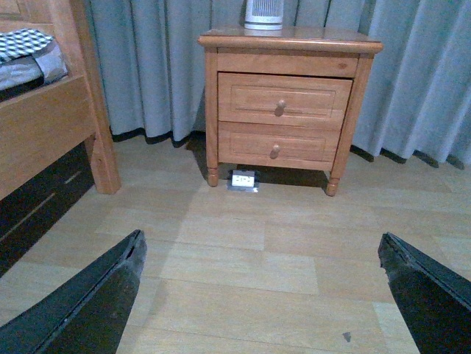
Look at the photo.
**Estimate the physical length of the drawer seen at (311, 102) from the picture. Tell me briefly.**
36.3 cm or so.

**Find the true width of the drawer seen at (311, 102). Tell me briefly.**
It's about 13.7 cm across.

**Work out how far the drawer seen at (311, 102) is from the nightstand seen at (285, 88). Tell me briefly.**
Around 8.6 cm.

